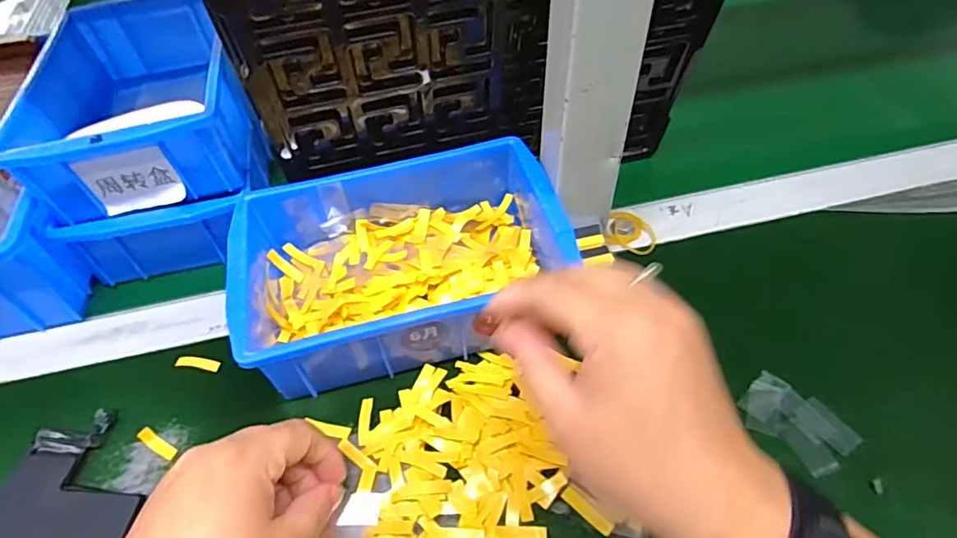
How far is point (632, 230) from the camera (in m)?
0.40
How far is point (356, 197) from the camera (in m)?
0.33
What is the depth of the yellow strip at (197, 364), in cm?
36.3
